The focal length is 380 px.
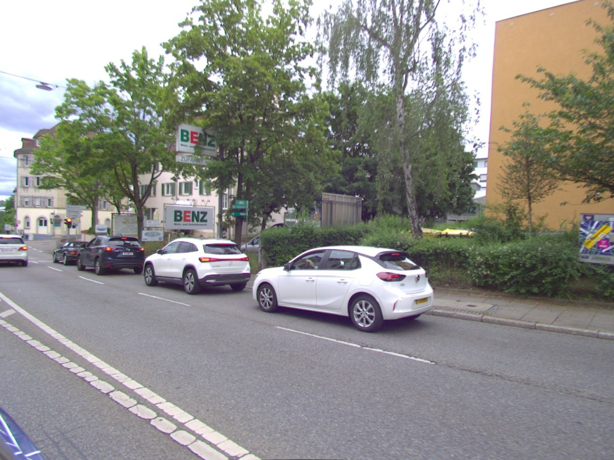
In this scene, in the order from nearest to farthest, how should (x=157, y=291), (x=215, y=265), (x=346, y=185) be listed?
(x=215, y=265)
(x=157, y=291)
(x=346, y=185)

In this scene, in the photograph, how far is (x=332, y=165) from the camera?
20.7 metres

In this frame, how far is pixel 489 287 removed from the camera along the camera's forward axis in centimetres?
949

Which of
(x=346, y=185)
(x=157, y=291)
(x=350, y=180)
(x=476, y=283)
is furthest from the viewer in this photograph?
(x=350, y=180)

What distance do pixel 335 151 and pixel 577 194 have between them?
1224cm

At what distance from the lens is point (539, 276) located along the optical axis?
28.3ft

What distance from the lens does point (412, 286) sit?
6.58 meters

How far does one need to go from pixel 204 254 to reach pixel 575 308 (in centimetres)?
879

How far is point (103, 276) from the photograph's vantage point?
15420 mm

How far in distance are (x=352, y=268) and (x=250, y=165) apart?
1240cm

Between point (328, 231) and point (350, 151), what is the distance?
37.6 feet

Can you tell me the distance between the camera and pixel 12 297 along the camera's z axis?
373 inches

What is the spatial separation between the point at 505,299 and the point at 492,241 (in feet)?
9.80

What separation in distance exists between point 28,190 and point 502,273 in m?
70.3

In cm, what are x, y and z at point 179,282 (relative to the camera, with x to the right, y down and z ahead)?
(-374, 150, 1125)

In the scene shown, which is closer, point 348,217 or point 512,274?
point 512,274

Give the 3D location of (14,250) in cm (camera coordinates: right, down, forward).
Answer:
(-1434, 96, 1871)

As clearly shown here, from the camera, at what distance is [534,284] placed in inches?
345

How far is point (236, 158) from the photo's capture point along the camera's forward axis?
1829 cm

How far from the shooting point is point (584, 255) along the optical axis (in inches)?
317

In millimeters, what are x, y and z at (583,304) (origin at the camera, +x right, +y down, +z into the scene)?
(5723, 1501, 7949)

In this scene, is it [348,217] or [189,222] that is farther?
[189,222]

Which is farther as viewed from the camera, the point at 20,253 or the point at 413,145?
the point at 20,253
